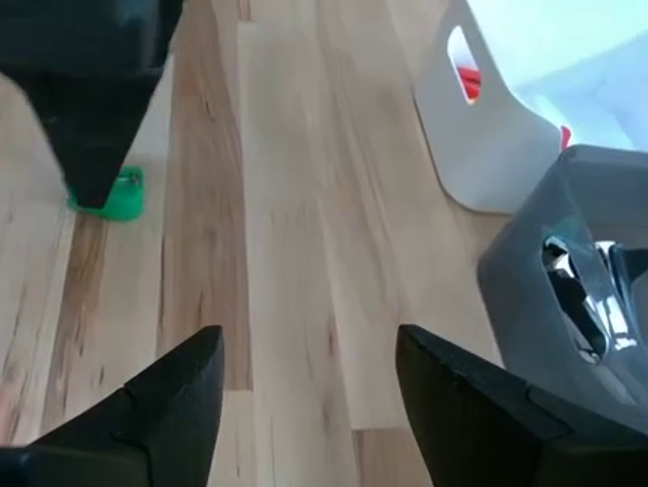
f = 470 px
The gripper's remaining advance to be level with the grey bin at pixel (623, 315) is 6 cm.
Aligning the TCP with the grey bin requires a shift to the right.
